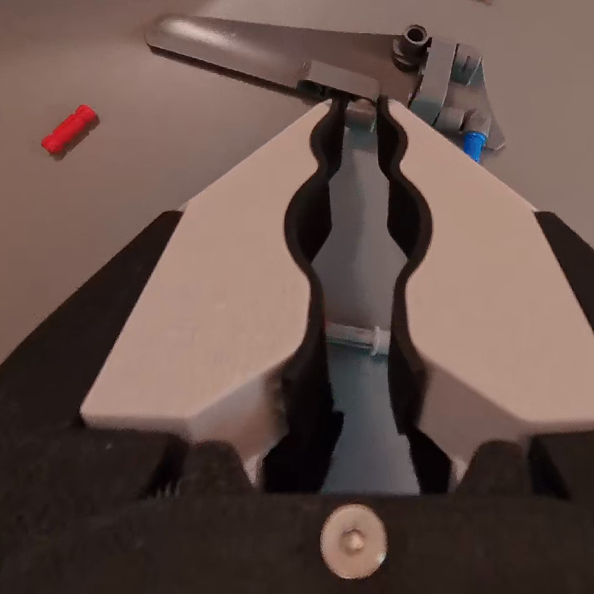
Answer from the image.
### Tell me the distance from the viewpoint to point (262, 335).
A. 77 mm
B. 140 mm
A

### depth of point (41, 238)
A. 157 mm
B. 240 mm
A

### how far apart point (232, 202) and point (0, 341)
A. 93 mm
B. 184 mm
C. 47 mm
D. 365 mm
A

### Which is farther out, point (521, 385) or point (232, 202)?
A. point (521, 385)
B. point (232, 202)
B

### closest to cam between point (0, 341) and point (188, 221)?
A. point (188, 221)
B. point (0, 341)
A

